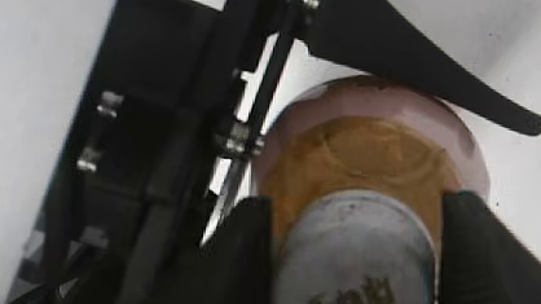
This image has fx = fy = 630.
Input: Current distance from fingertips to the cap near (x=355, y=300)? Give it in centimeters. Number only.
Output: 1.7
